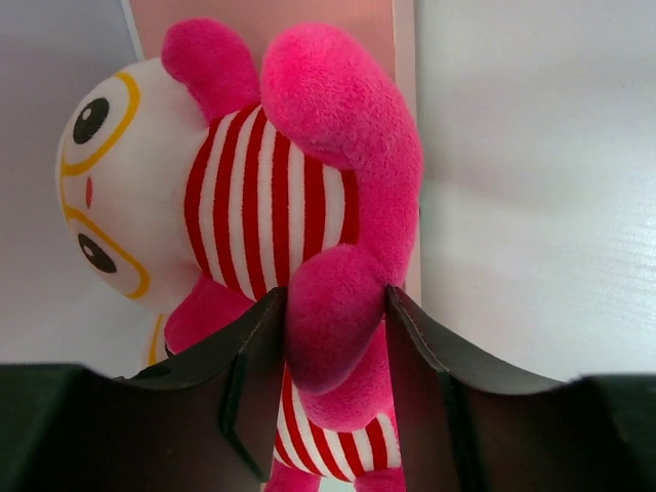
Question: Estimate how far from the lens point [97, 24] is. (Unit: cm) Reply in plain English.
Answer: Looking through the camera, point [97, 24] is about 30.7 cm away.

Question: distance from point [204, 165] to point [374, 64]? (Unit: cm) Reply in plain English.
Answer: In the real scene, point [204, 165] and point [374, 64] are separated by 7.4 cm, point to point.

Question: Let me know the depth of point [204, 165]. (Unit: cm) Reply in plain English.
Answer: Point [204, 165] appears at a camera distance of 15.1 cm.

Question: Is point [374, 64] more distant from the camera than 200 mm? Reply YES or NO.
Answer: NO

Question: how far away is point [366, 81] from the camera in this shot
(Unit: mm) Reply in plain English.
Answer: The distance between the lens and point [366, 81] is 110 mm.

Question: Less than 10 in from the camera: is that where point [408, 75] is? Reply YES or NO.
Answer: YES

